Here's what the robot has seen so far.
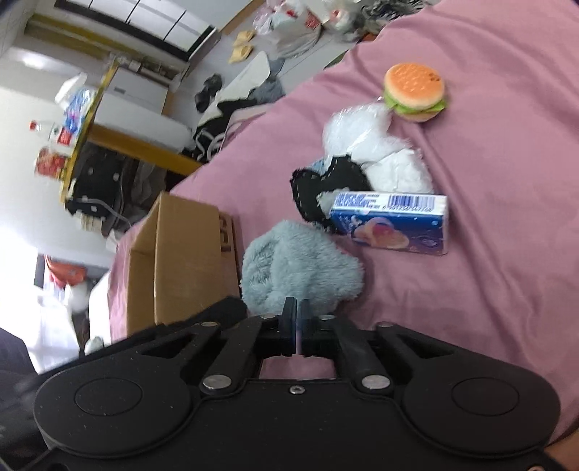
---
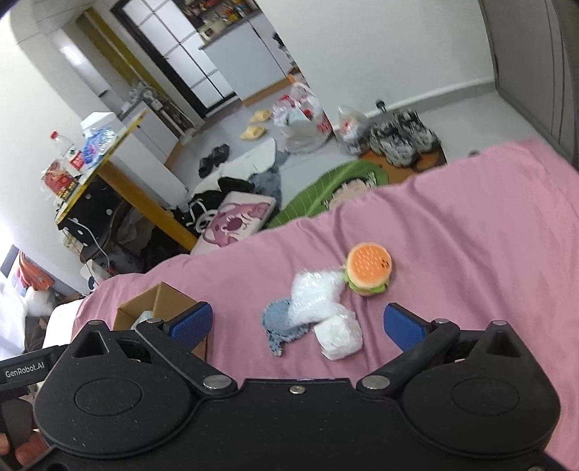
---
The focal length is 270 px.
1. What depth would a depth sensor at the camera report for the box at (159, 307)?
31.6cm
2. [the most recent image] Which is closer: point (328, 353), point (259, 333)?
point (328, 353)
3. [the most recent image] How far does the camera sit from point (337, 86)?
108.8cm
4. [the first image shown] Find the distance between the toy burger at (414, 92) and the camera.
17.2cm
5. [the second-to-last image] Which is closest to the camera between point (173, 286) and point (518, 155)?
point (518, 155)
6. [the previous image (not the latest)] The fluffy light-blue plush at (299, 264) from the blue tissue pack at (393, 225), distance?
6.8cm
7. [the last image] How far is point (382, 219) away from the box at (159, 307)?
31.1cm
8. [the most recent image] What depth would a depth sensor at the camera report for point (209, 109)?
278.4cm
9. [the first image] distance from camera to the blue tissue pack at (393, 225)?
16.3cm
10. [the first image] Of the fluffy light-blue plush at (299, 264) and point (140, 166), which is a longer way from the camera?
point (140, 166)
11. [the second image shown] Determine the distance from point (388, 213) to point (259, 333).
22.3cm
